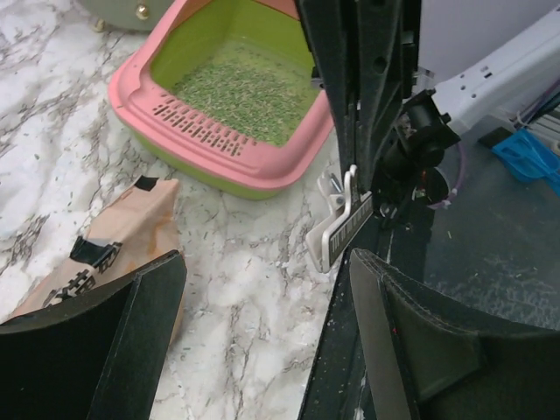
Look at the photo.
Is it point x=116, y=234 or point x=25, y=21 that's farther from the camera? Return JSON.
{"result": "point x=25, y=21"}
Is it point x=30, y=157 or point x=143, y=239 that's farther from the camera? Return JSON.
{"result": "point x=30, y=157"}
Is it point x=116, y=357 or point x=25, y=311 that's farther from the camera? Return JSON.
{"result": "point x=25, y=311"}
